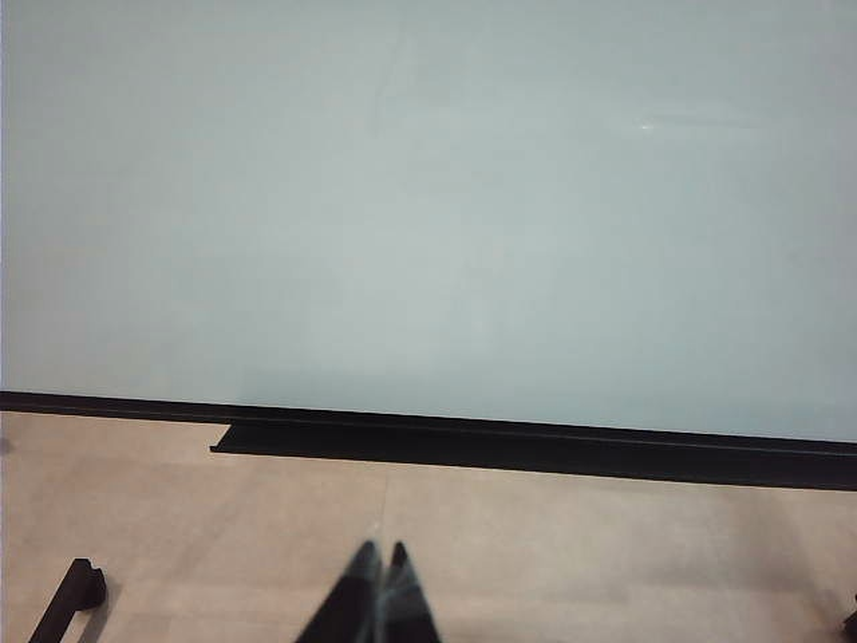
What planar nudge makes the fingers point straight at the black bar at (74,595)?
left 0.235 metres, down 0.274 metres
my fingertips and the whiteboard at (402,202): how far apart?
0.426 metres
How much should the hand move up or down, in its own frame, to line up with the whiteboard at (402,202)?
down 0.076 metres
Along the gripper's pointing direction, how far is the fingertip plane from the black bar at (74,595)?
0.198 metres
